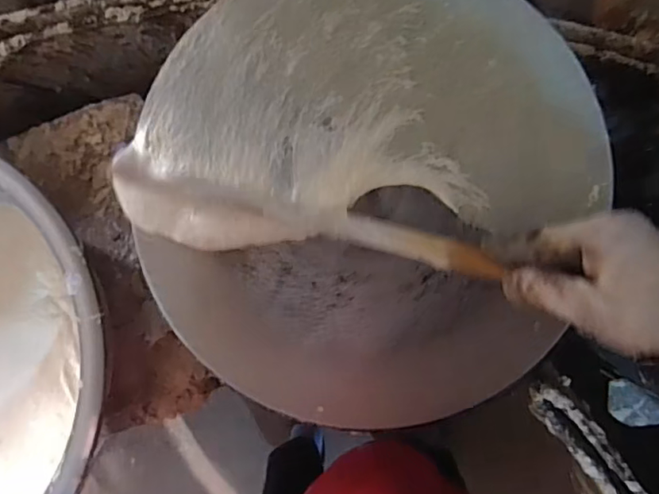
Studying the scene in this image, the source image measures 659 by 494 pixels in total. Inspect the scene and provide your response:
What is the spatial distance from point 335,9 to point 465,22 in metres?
0.105

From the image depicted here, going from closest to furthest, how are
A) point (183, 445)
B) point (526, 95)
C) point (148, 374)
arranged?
point (526, 95) → point (148, 374) → point (183, 445)

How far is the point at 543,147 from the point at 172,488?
1.273 meters

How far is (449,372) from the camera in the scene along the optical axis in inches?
16.91

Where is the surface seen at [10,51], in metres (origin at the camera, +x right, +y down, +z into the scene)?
(-0.388, -0.240, 0.669)

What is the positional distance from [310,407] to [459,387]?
0.119m

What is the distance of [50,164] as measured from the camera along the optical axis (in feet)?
2.469

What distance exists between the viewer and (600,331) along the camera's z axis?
0.324m

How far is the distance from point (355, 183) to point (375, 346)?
0.427ft

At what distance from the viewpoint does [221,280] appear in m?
0.447

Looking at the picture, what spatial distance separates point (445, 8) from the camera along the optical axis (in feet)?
1.405

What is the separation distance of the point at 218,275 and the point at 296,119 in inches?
5.57

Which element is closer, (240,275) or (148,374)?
(240,275)

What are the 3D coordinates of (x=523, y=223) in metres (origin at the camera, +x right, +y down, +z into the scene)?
(0.152, -0.019, 0.423)

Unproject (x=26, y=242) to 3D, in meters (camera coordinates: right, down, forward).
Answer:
(-0.394, -0.007, 0.721)

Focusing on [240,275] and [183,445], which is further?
[183,445]

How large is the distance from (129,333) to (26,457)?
205mm

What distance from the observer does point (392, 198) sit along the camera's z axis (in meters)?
0.427

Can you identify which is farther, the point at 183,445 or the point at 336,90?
the point at 183,445

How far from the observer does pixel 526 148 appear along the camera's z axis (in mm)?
423

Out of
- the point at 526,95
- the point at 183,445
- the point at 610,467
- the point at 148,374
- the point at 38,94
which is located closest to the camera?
the point at 526,95

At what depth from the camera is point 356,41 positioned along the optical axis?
437 millimetres

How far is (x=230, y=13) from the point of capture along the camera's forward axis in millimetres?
452
